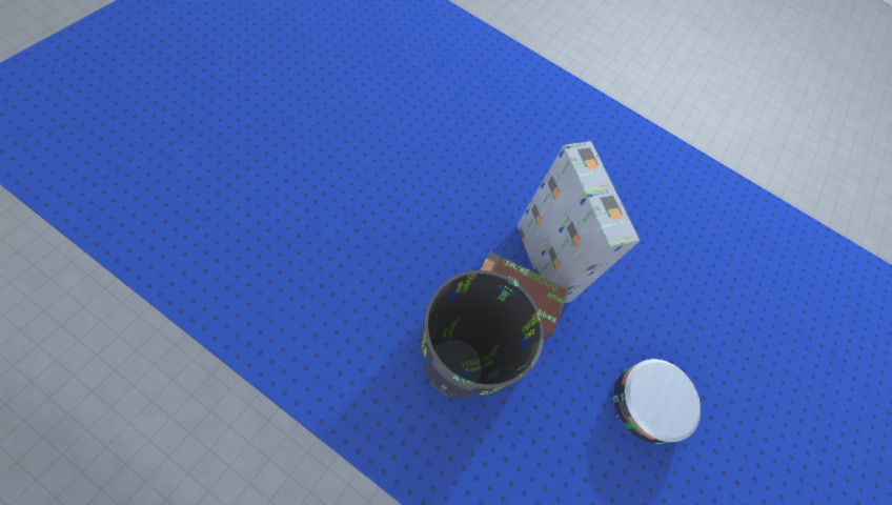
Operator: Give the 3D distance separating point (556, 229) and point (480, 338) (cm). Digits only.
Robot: 14
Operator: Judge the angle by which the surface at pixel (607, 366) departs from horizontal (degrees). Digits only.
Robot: 0
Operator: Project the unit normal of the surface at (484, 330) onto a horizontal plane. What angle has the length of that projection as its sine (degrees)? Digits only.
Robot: 81
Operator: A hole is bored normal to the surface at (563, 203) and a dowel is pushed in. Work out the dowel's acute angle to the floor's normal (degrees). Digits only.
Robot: 90
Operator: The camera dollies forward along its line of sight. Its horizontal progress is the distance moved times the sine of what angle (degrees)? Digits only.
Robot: 27
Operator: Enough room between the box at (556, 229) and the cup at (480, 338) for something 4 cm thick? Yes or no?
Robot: yes
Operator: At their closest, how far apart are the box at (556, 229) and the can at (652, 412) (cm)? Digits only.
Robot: 10
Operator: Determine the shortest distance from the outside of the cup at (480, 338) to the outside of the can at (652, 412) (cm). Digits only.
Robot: 14
